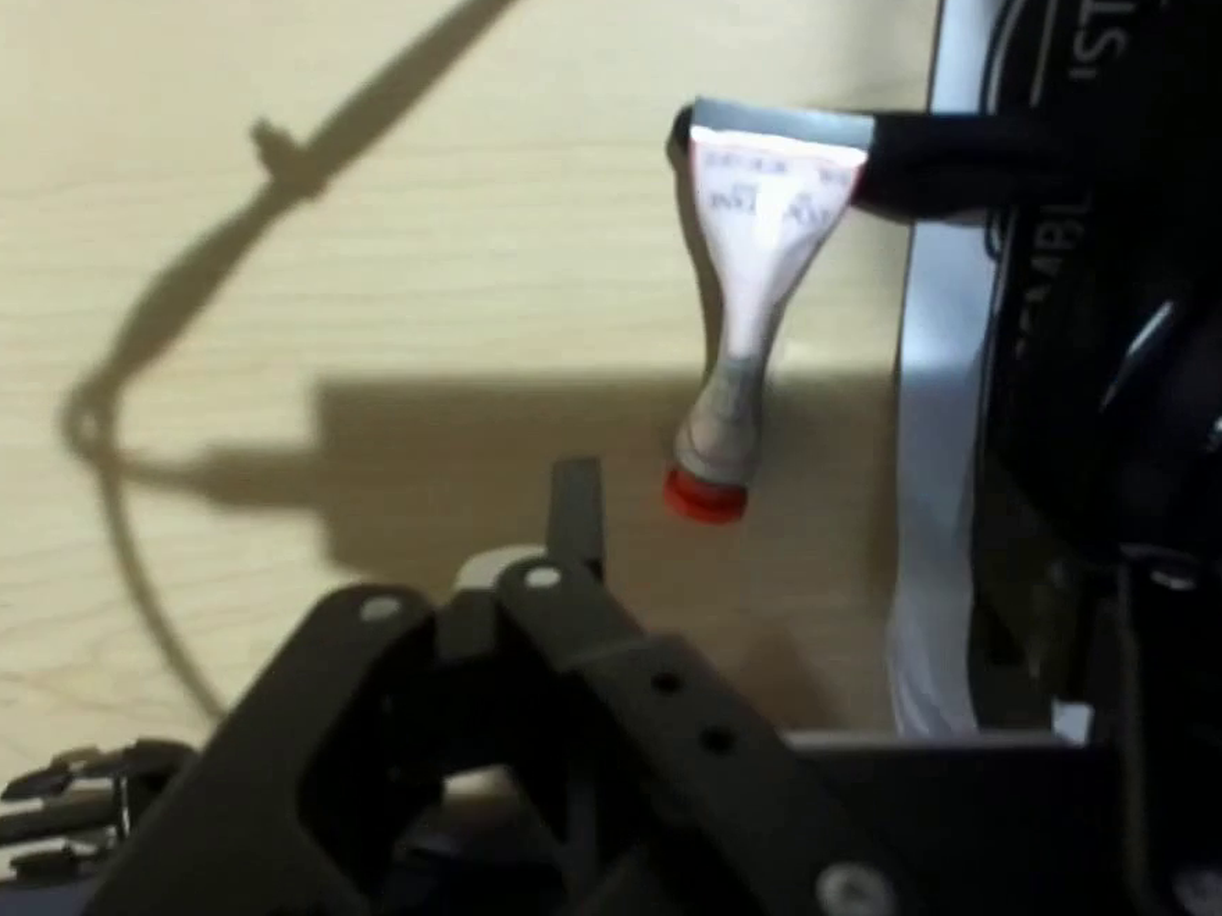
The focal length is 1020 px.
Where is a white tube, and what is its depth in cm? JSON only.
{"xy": [776, 156], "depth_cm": 16.5}
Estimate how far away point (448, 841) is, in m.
0.241
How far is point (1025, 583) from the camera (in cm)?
14.7
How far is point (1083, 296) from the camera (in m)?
0.176
